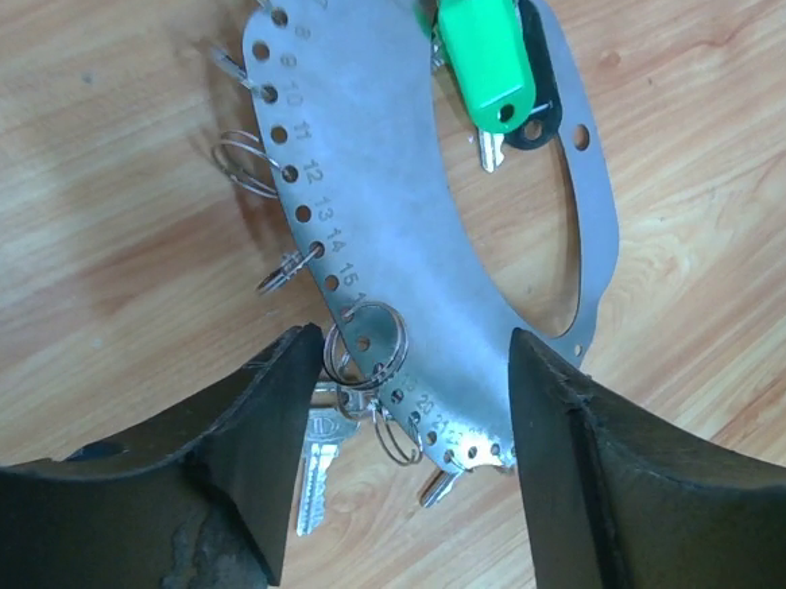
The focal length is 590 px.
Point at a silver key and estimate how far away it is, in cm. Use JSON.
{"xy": [330, 427], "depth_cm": 18.1}
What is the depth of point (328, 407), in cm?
17.8
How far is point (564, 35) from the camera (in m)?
0.193
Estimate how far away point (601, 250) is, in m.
0.216
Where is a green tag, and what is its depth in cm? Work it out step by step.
Position in the image: (477, 19)
Opposite edges: (449, 60), (522, 41)
Span in the image = √((522 − 449)² + (60 − 41)²) = 75 px
Real span ≈ 2.2 cm
Depth = focal length × real span ÷ span in the image = 590 × 2.2 ÷ 75 = 17.3 cm
